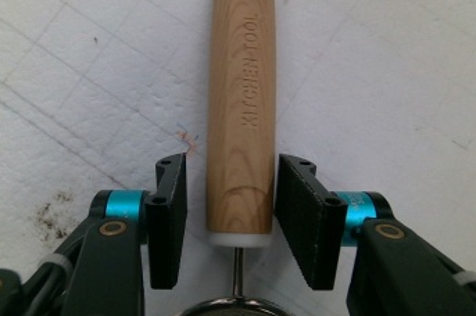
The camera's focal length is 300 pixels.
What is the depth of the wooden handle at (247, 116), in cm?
9.2
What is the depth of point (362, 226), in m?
0.068
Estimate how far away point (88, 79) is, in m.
0.114
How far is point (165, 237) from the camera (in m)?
0.071
